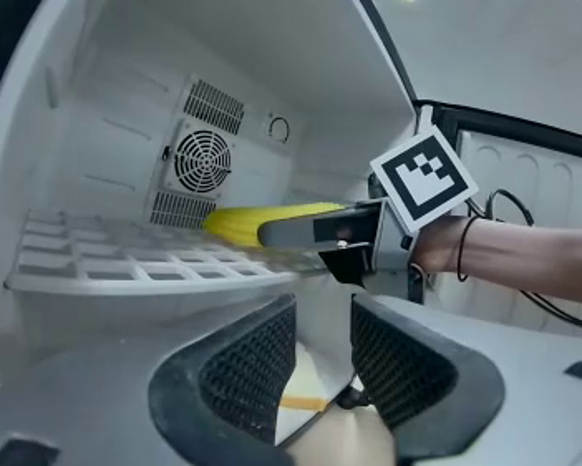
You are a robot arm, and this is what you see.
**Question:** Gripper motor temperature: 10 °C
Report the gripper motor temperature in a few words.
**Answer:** 10 °C

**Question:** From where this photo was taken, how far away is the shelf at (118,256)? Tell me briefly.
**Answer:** It's about 0.159 m away.

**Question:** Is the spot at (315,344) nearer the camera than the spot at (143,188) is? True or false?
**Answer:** false

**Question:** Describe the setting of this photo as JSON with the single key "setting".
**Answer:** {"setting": "inside a white fridge-like cabinet"}

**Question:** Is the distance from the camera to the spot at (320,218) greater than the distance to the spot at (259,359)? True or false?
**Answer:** true

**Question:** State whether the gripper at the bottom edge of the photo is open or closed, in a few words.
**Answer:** Open

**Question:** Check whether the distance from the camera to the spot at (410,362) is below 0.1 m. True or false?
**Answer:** true

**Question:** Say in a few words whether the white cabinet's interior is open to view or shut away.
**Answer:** Open to view

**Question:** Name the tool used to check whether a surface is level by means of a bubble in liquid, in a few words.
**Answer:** A spirit level

